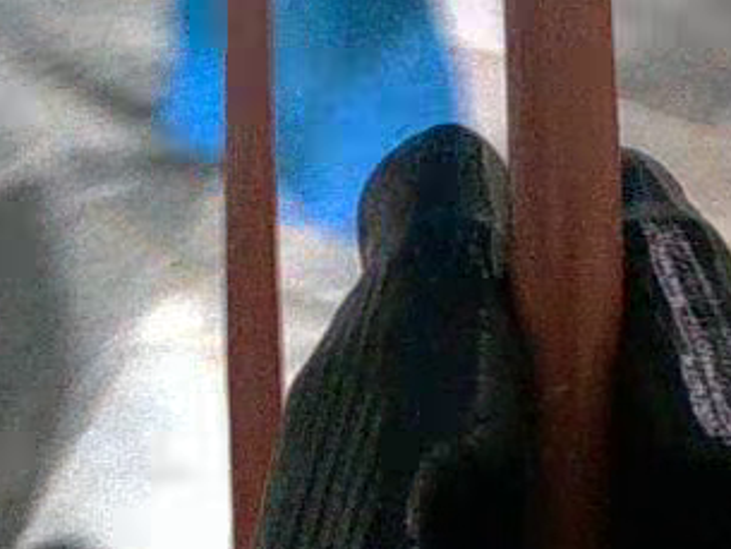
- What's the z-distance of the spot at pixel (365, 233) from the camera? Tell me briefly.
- About 8.6 cm.
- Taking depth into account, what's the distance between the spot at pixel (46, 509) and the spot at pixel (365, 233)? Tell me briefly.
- Roughly 68.6 cm in a straight line.
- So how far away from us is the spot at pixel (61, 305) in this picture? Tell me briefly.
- 73.6 cm, roughly.
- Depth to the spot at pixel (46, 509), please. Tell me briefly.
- Maybe 71.7 cm.
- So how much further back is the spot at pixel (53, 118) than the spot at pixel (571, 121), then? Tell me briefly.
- 69.3 cm.
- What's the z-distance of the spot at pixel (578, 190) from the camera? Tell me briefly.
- Its depth is about 6.7 cm.
